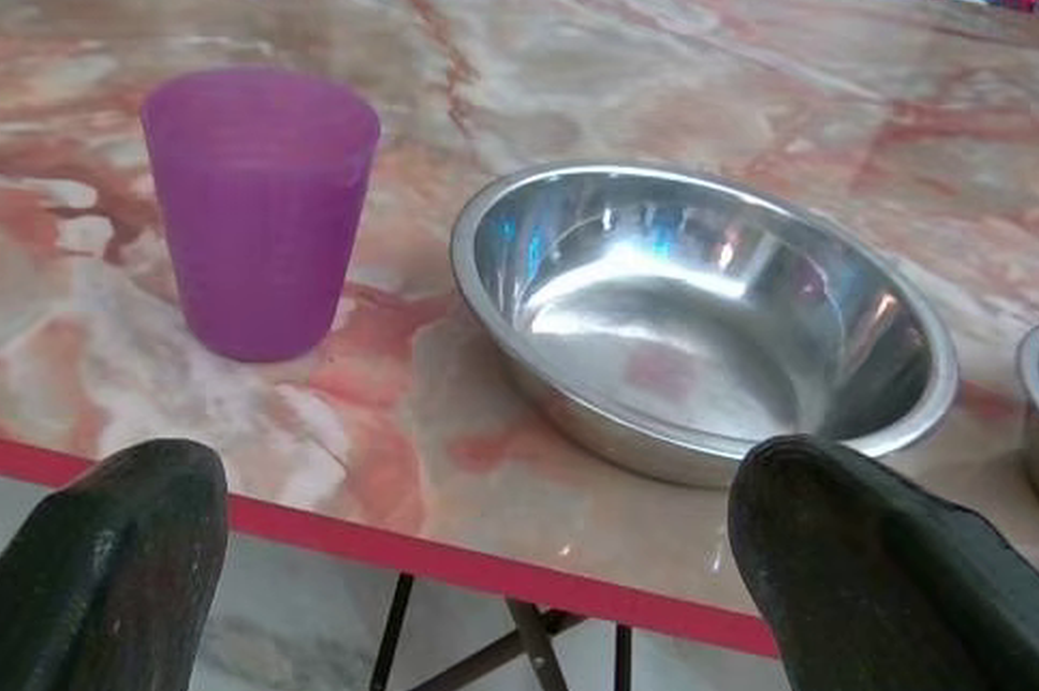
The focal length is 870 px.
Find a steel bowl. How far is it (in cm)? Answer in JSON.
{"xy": [685, 318], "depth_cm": 34.6}
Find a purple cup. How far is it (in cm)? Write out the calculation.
Location: (271, 275)
Endpoints: (164, 213), (359, 213)
Size in the image = 359 - 164 = 195 px
Real size ~ 6.0 cm
Distance from the camera = focal length * real size / size in the image = 870 * 6.0 / 195 = 26.8 cm
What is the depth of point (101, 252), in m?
0.34
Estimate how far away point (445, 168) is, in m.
0.43
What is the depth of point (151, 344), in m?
0.30
